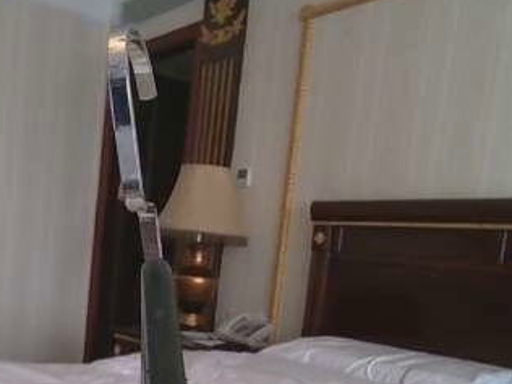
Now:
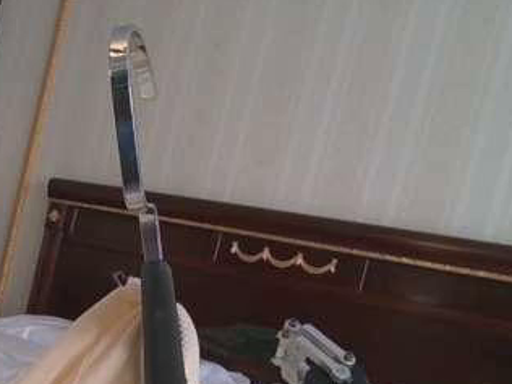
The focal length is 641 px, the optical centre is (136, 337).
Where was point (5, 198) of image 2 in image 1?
[269, 227]
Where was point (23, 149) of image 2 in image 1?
[282, 179]
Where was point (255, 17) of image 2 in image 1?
out of view
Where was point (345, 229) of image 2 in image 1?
out of view
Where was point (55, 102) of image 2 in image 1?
[309, 128]
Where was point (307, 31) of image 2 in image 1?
out of view
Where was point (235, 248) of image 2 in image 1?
out of view
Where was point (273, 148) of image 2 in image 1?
out of view
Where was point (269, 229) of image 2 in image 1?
out of view
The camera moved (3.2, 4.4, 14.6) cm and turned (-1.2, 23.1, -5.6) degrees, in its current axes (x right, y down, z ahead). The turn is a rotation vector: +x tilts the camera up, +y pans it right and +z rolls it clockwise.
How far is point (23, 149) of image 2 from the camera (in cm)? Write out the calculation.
Same point in image 1: (282, 179)
Lens distortion: small
Without the rotation = (282, 179) rotated by (1.2, -23.1, 5.6) degrees = (36, 169)
Shift in y = 169 - 149 = 20 px
Pixels from centre = 169 - 337 = -168 px
Depth = (focal length · move down - pixels from centre · move ahead) / shift = (641 · 4.4 - (-168) · 14.6) / 20 = (2820.4 - (-2452.8)) / 20 = 5273.2 / 20 = 263.7 cm
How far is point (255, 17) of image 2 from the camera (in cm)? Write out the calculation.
Same point in image 1: out of view, so can't triangulate
Depth by eye ≈ 214.8 cm
